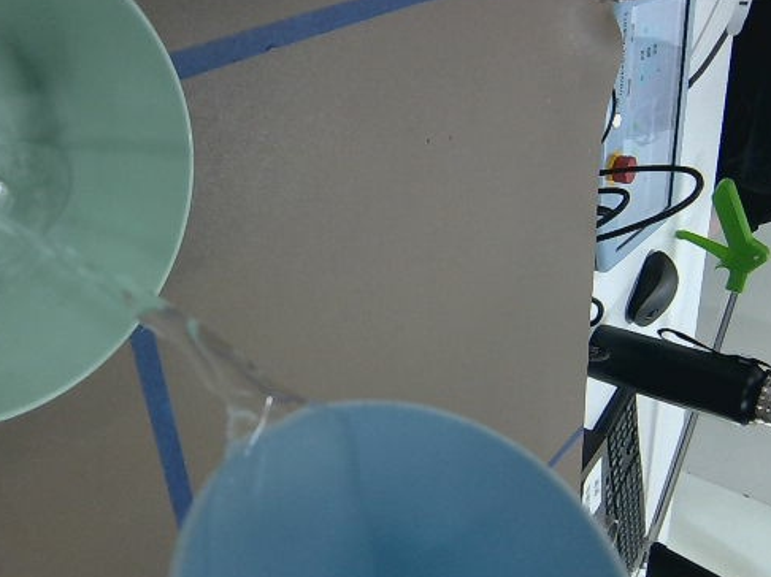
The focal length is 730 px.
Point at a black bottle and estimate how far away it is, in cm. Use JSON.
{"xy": [690, 373], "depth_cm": 83.0}
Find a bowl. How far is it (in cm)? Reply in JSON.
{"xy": [143, 275], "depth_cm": 21.4}
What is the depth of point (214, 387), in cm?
30.3
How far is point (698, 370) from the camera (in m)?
0.826
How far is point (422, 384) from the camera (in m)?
0.430
